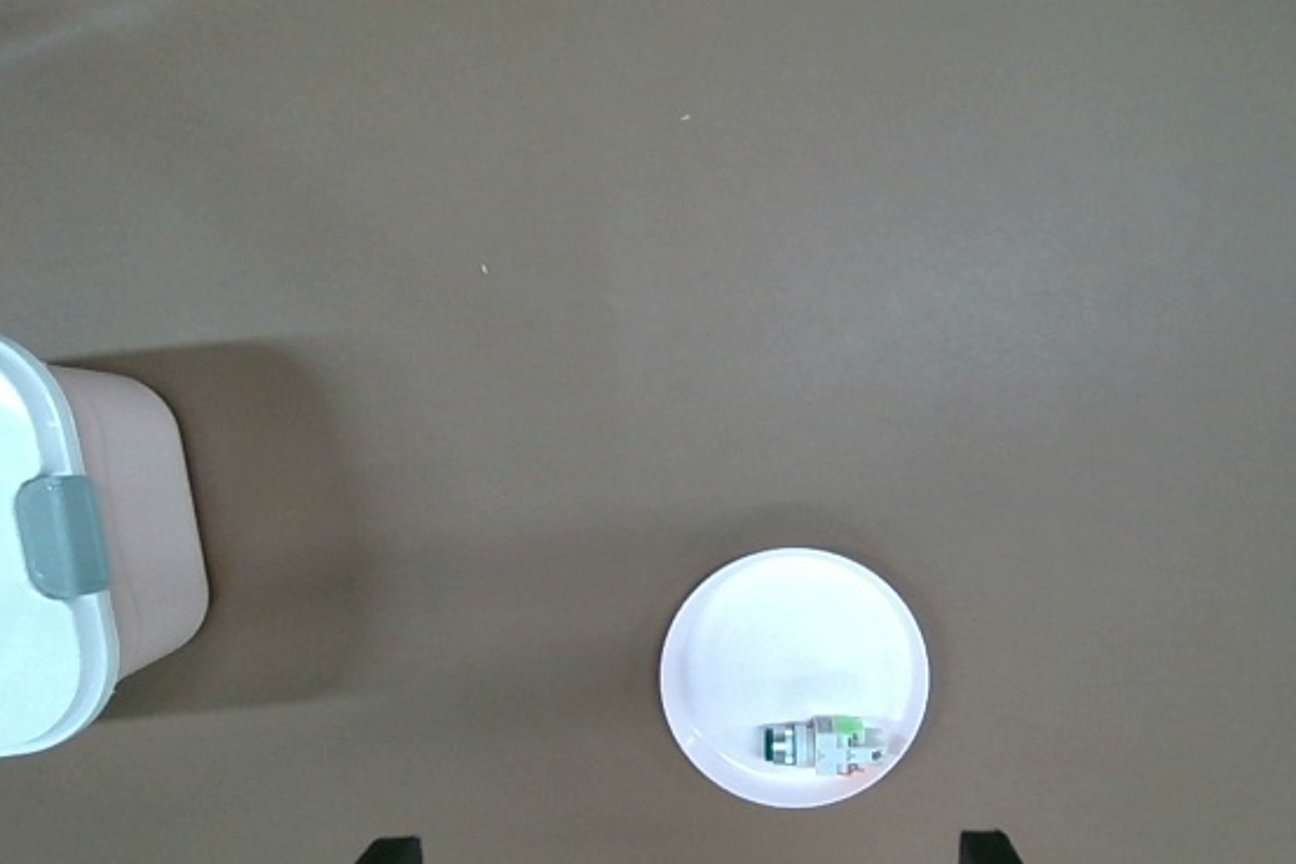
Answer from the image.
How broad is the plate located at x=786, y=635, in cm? Somewhere near 18.4 cm.
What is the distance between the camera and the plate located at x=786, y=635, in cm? Somewhere near 63.1 cm.
